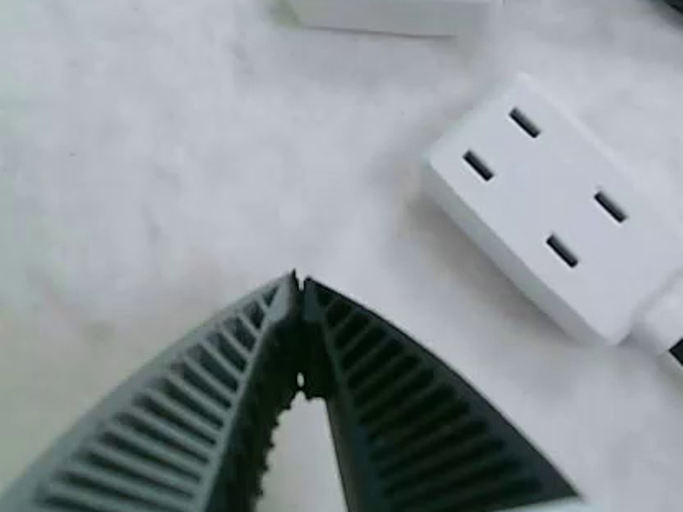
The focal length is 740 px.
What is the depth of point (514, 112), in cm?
16.9
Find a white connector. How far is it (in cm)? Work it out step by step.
Pixel: (517, 174)
Opposite edges: (466, 118), (677, 340)
Span in pixels = sqrt((677 - 466)^2 + (340 - 118)^2) = 306 px
Physical span ≈ 6.3 cm
Distance = focal length * physical span / span in pixels = 740 * 6.3 / 306 = 15.2 cm
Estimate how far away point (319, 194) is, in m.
0.185
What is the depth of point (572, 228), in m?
0.156
